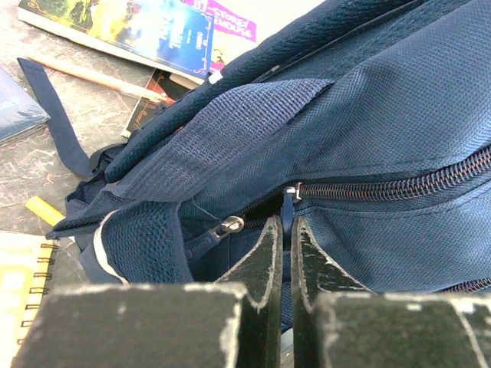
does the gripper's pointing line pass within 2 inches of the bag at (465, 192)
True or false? False.
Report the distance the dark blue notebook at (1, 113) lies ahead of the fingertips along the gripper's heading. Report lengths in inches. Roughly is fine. Ignoring sideways offset, the dark blue notebook at (1, 113) is ahead of the fingertips along the gripper's axis by 6 inches.
